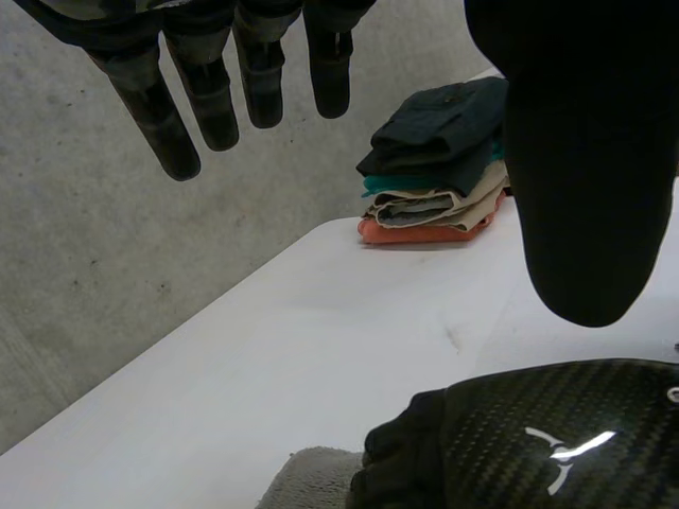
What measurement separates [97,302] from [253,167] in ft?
1.329

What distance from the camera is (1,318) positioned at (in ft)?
1.806

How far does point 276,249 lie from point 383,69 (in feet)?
2.351

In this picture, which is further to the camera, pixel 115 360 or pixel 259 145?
pixel 259 145

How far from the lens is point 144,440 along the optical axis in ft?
1.498

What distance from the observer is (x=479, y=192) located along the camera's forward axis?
61.7 cm

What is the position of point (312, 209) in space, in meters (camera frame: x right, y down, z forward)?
(-0.069, -0.119, 1.020)

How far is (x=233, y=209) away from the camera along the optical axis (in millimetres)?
844

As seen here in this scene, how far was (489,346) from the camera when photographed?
408 mm

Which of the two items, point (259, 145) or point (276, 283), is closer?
point (276, 283)

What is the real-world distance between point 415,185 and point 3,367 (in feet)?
2.057

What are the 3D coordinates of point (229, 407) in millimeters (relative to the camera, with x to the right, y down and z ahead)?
(-123, 166, 459)

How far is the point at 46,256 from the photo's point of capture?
59.1cm

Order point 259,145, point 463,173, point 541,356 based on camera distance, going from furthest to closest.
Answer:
point 259,145, point 463,173, point 541,356

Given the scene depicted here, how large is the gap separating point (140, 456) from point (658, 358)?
19.33 inches

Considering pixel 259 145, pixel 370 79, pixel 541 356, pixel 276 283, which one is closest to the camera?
pixel 541 356

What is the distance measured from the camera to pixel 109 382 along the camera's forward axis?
0.630 meters

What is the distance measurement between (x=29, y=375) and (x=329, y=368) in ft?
1.427

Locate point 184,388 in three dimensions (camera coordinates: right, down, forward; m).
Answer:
(-0.200, 0.167, 0.530)

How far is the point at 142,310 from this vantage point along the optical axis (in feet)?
2.280

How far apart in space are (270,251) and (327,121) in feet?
1.283

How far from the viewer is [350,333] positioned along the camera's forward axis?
51.5 centimetres
